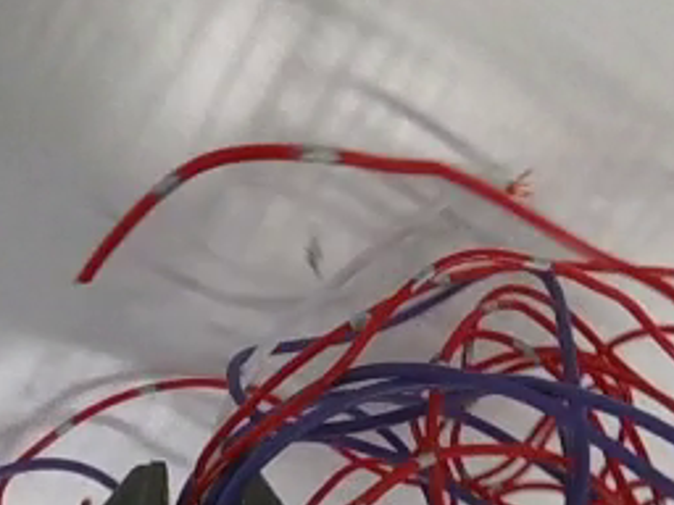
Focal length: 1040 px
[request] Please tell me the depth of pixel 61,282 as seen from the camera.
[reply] 15.8 cm
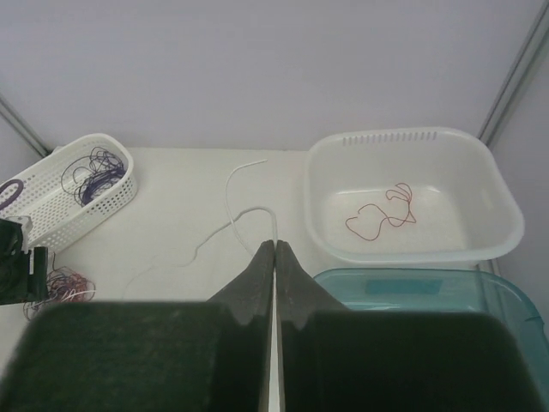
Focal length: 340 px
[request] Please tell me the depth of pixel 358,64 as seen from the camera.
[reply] 67.7 cm
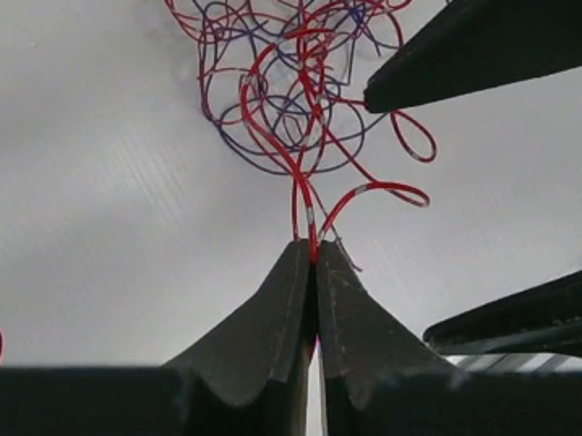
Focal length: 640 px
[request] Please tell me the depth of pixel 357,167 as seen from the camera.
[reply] 42.2 cm
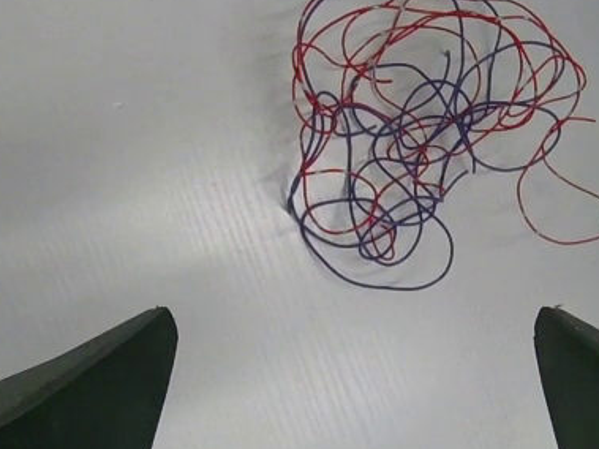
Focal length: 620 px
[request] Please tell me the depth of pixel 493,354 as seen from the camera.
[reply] 39.5 cm
